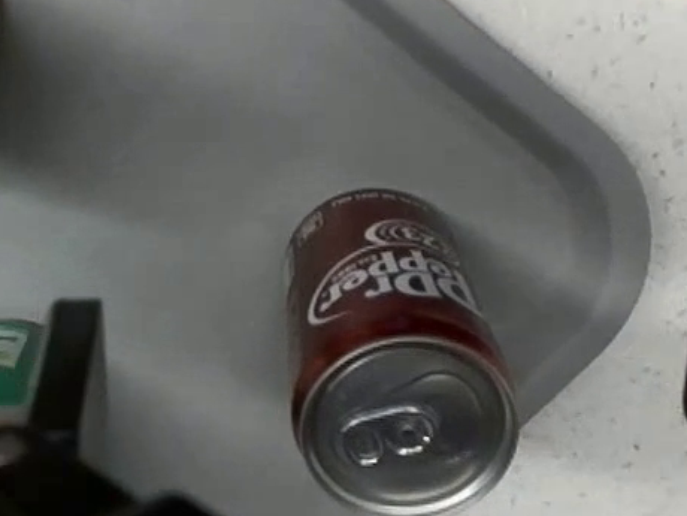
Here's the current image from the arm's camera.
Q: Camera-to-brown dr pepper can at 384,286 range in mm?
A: 290 mm
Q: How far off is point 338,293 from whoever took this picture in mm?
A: 295 mm
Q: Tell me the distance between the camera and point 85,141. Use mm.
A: 349 mm
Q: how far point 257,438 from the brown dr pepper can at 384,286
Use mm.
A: 131 mm
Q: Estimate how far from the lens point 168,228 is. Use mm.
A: 364 mm
